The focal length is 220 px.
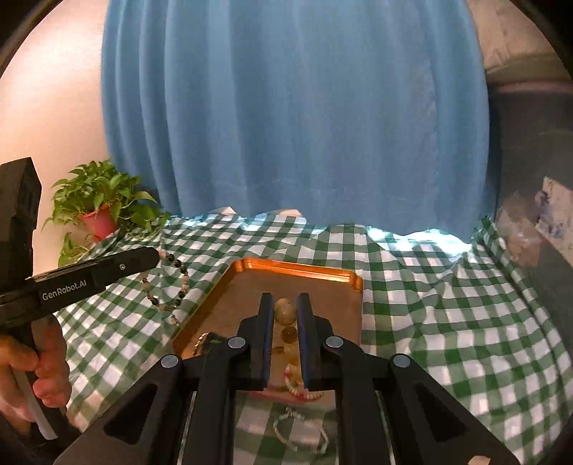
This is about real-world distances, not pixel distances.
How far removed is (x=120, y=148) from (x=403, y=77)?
946 millimetres

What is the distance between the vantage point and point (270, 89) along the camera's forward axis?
45.5 centimetres

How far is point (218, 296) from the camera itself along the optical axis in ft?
1.223

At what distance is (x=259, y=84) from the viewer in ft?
1.469

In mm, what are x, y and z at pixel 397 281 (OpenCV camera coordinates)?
(206, 72, 365)

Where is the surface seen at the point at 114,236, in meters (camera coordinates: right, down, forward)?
(-0.581, -0.021, 0.580)

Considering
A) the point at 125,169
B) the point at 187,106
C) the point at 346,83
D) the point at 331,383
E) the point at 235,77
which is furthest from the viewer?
the point at 125,169

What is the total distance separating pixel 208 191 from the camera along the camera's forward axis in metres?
0.652

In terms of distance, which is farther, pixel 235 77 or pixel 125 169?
pixel 125 169

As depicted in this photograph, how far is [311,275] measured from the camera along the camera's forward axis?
0.409 metres

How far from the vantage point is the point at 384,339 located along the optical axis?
0.876ft

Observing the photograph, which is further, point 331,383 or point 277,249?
point 277,249

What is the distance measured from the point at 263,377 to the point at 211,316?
0.306 metres

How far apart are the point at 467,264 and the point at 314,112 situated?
18.96 inches

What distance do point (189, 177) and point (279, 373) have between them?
58.7 cm

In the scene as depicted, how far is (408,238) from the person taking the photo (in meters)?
0.495

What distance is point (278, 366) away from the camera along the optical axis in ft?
0.823
